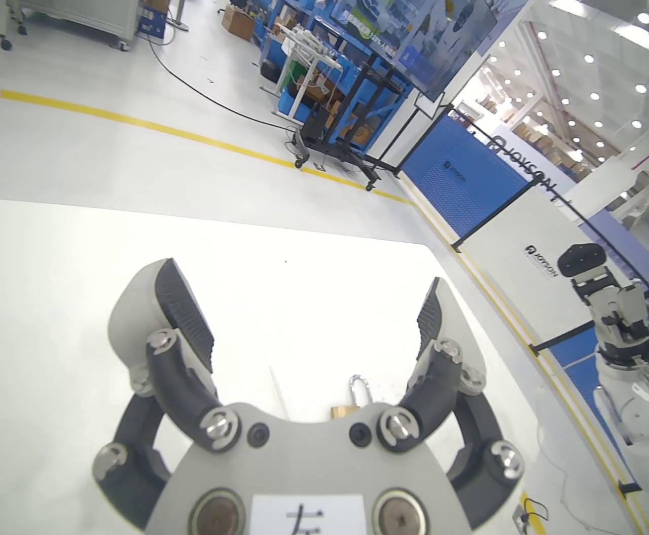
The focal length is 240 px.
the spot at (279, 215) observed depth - 173.8 centimetres
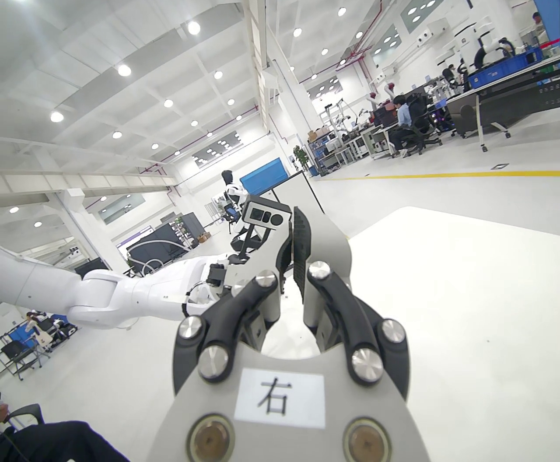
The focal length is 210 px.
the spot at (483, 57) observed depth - 262.5 centimetres
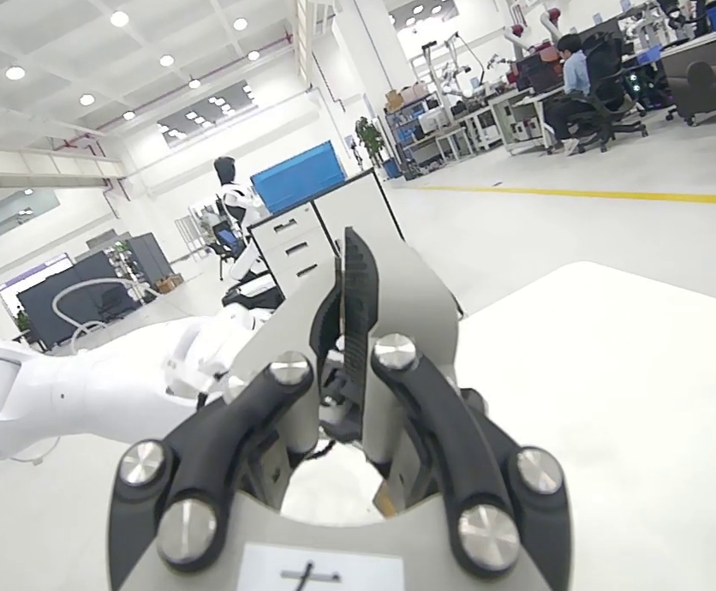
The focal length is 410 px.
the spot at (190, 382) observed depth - 37.9 centimetres
